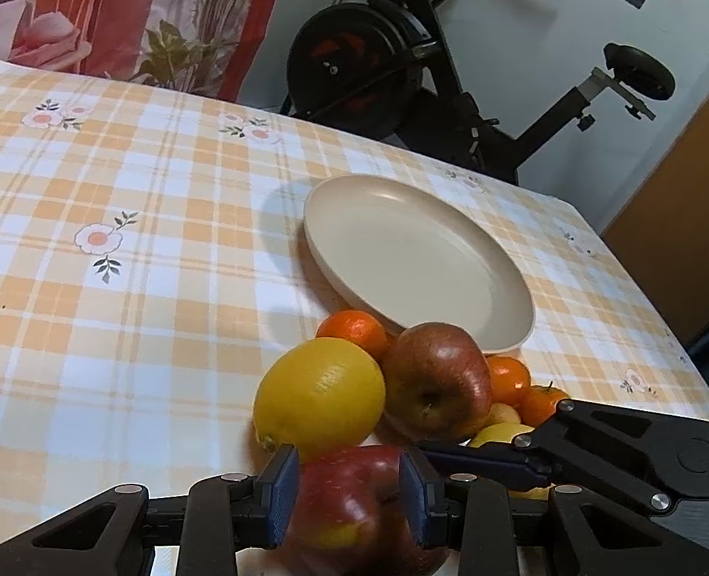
How far does the camera sit from pixel (x=699, y=154) (mm)?
approx. 755 mm
What's the length of the vector from pixel (x=534, y=411) to pixel (x=324, y=164) (mm)?
approx. 307 mm
From where this photo was taken, how far away is pixel (x=125, y=212) (mm)?
approx. 300 mm
Tell me whether pixel (x=534, y=411) is closer to the camera than pixel (x=611, y=55).
yes
Pixel (x=378, y=573) is how far from the camera (mm)?
approx. 135 mm
